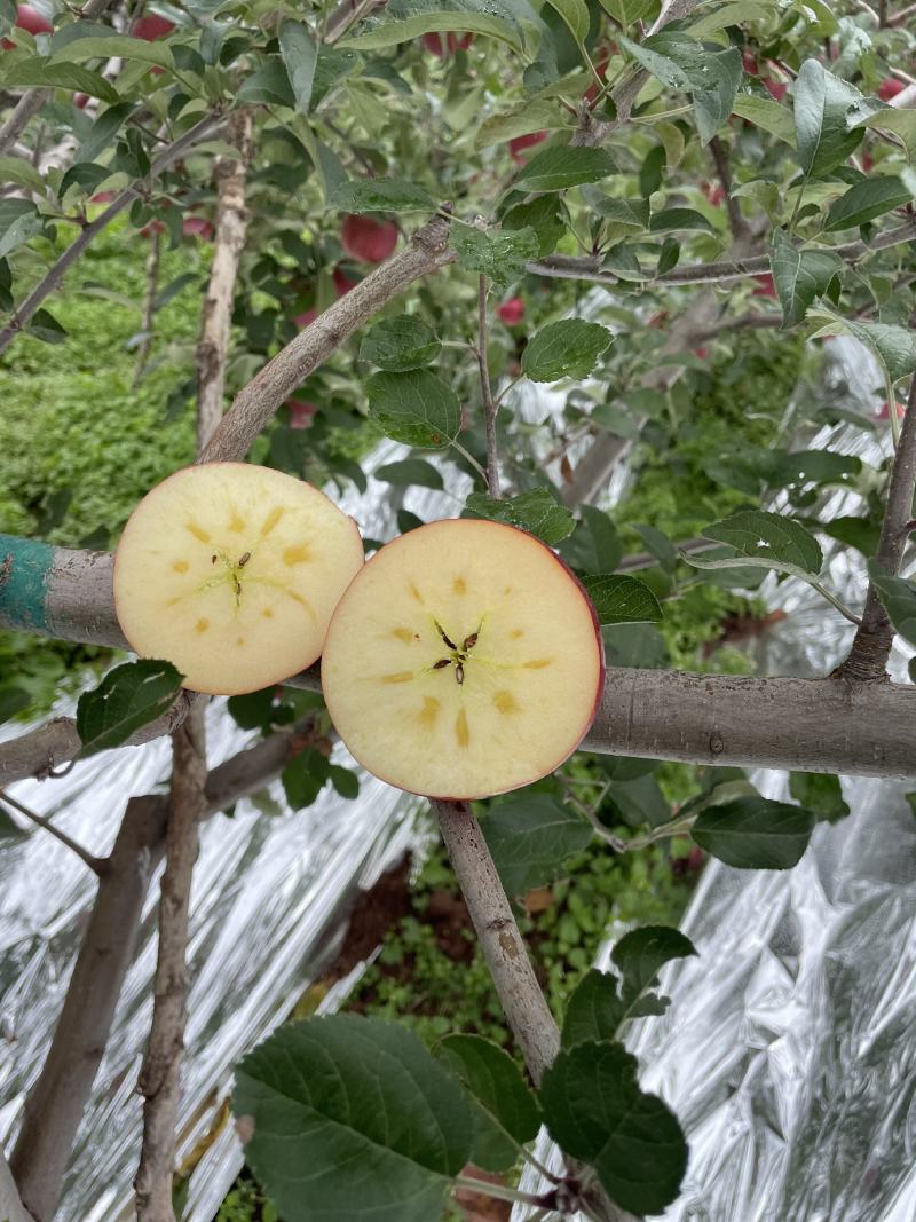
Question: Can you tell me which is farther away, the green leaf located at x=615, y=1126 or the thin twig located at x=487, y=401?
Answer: The thin twig.

